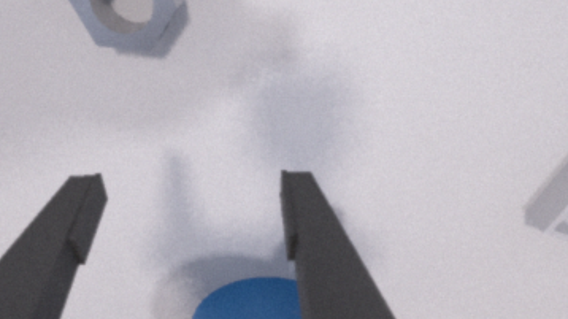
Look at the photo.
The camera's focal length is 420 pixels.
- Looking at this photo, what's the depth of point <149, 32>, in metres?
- Somewhere near 0.111 metres.
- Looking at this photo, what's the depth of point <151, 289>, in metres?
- Somewhere near 0.180 metres.
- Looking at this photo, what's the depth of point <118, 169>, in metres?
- Somewhere near 0.149 metres.
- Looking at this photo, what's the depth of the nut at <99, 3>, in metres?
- Somewhere near 0.112 metres.
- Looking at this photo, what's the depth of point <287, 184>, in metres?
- Somewhere near 0.081 metres.
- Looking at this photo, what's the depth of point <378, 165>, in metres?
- Somewhere near 0.152 metres.
